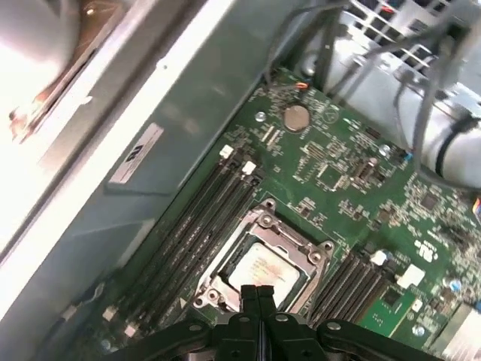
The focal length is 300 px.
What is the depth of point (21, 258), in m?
0.09
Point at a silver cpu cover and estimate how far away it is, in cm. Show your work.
Position in the image: (264, 252)
Edge pixels: (224, 246), (305, 302)
Span in the image = √((305 - 224)² + (302 - 246)²) = 98 px
True span ≈ 7.6 cm
Depth = focal length · true span / span in the image = 300 · 7.6 / 98 = 23.3 cm
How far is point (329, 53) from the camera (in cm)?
24.6
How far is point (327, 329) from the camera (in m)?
0.11
